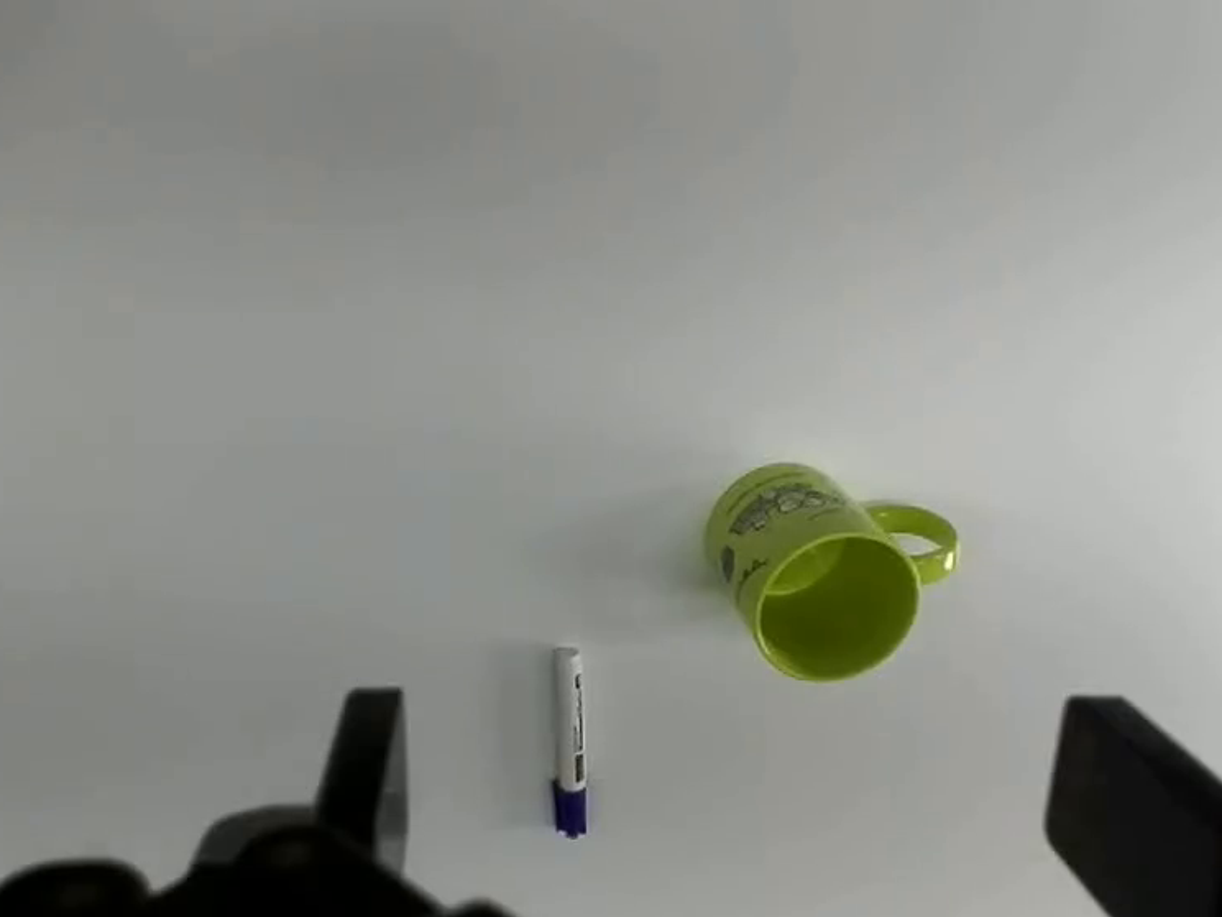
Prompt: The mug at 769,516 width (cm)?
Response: The mug at 769,516: about 11.7 centimeters.

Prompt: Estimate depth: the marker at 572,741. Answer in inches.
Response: Close to 28.5 inches.

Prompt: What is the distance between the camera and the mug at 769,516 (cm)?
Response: I'd estimate 62.6 centimeters.

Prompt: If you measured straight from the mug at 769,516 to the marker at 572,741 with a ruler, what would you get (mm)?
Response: I'd say 188 millimeters.

